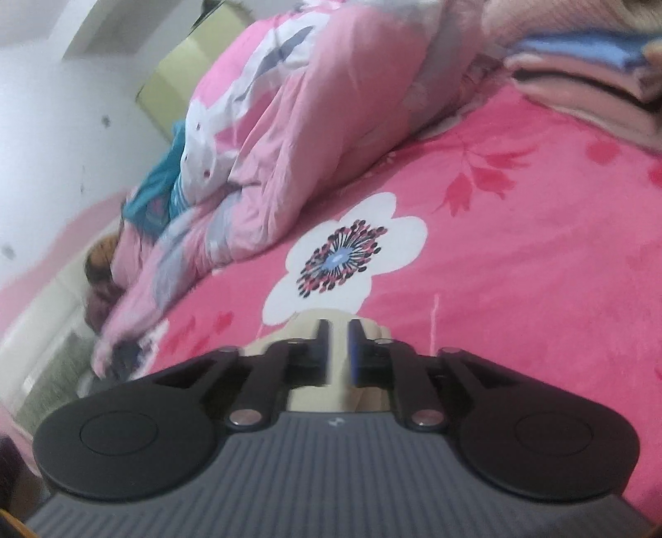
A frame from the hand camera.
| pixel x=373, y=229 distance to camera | 37.8 centimeters. |
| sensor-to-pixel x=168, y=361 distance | 50.4 centimeters. |
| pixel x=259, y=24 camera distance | 59.4 centimeters. |
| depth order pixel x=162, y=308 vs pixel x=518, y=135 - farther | Pixel x=162, y=308. |
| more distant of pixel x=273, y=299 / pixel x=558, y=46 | Pixel x=273, y=299. |
